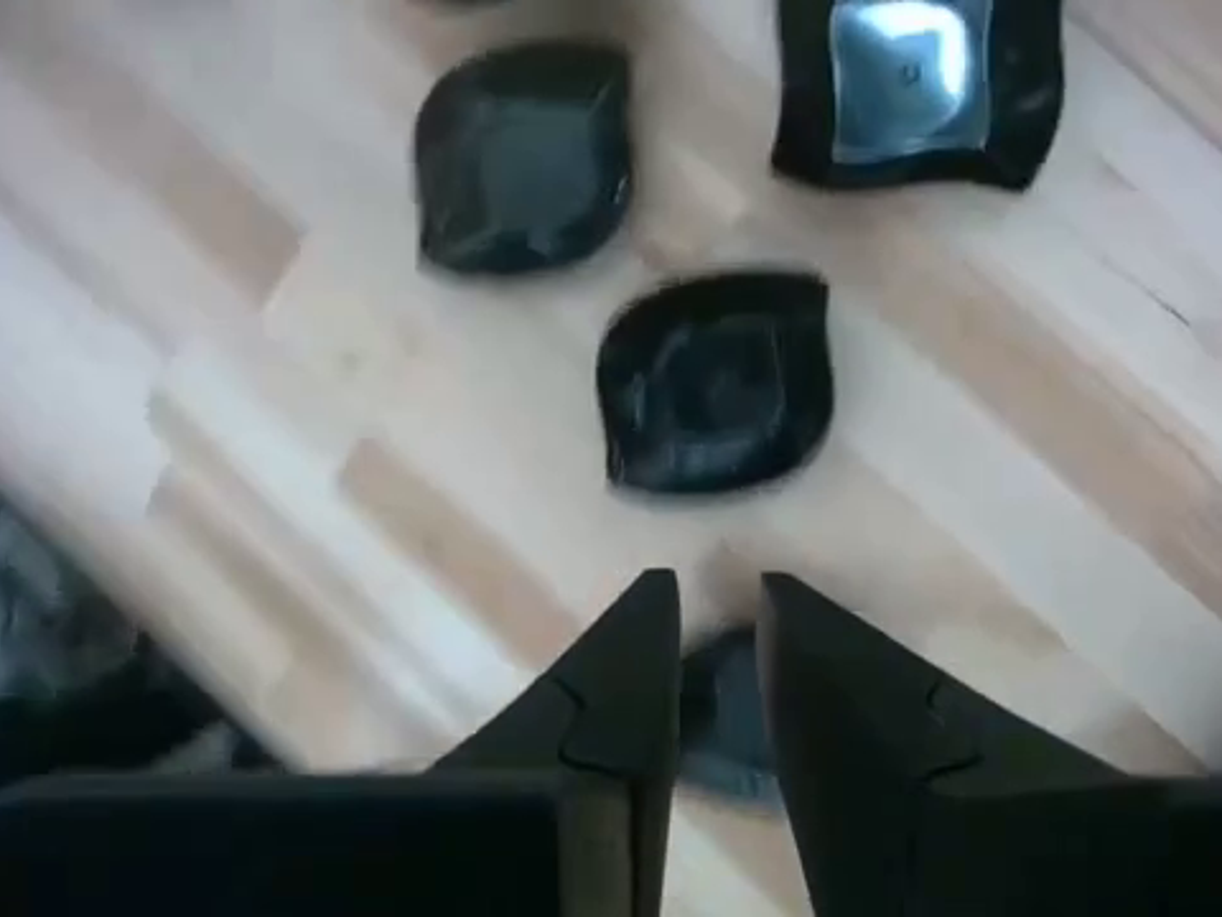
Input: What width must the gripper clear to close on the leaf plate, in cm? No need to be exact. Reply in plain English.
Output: That'd be about 9 cm.
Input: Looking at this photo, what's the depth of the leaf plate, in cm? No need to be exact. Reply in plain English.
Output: Its depth is about 31 cm.
